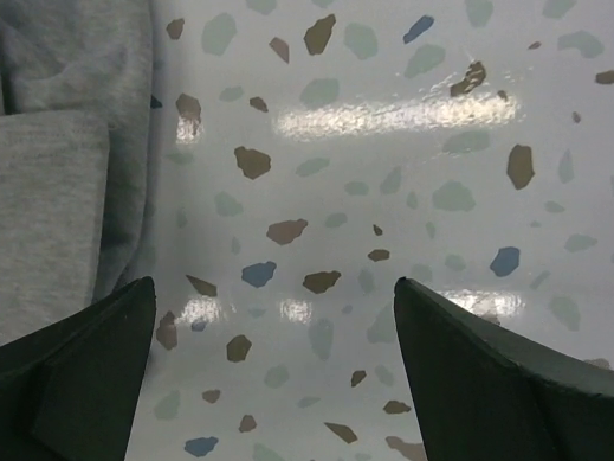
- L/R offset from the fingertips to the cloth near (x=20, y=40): Left 11.3 centimeters
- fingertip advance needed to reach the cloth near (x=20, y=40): 11.5 centimeters
